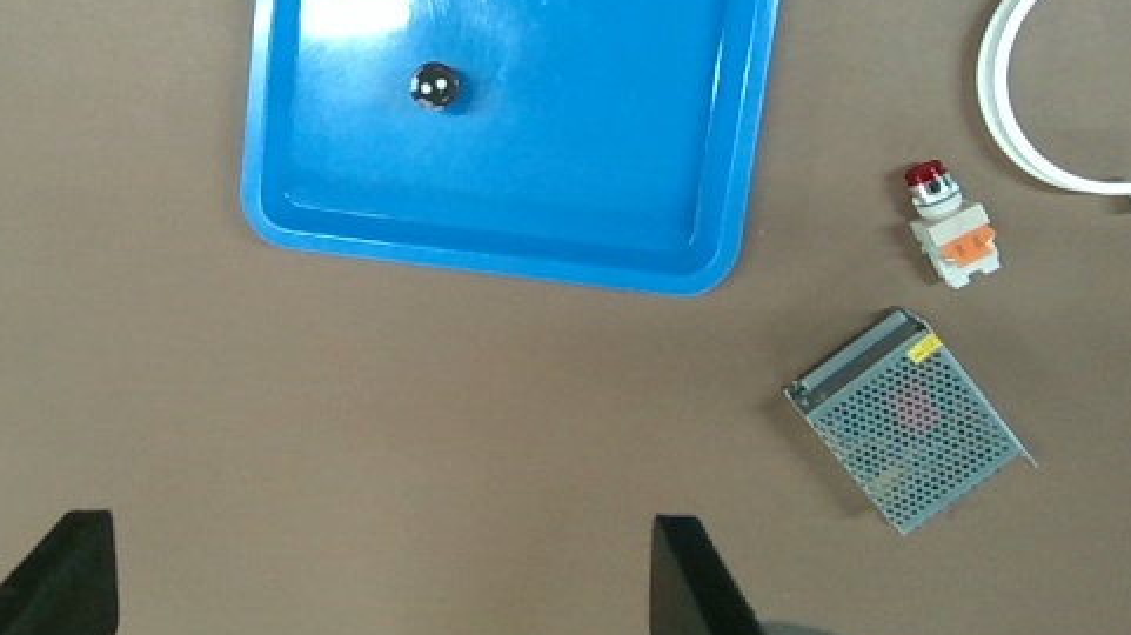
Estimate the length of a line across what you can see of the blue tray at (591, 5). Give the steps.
Real size ~ 33.0 cm
Edges: (255, 44), (763, 94)
Size in pixels = sqrt((763 - 255)**2 + (94 - 44)**2) = 510 px
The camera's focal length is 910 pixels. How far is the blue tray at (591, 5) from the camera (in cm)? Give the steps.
Distance from the camera = focal length * real size / size in pixels = 910 * 33.0 / 510 = 58.9 cm
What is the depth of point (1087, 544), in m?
0.642
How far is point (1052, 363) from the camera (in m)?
0.624
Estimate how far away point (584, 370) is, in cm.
64.6
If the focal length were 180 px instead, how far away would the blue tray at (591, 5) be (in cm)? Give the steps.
Distance from the camera = focal length * real size / size in pixels = 180 * 33.0 / 510 = 11.6 cm
